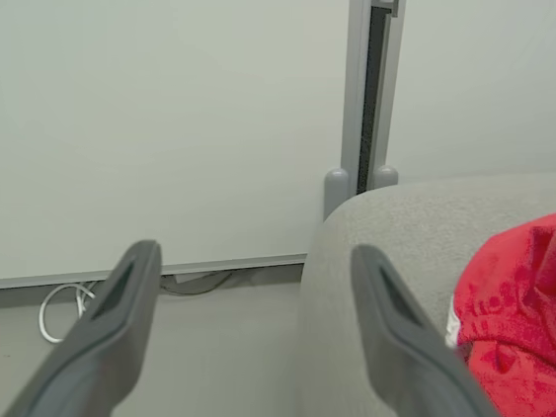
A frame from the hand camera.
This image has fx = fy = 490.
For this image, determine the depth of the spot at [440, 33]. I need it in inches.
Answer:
27 inches.
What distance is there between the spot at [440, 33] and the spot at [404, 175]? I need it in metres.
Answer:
0.22 metres.
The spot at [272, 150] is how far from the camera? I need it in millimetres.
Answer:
745 millimetres.
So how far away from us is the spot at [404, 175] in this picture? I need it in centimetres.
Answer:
80 centimetres.
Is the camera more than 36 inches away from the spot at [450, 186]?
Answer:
No.
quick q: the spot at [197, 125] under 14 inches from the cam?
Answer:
No.
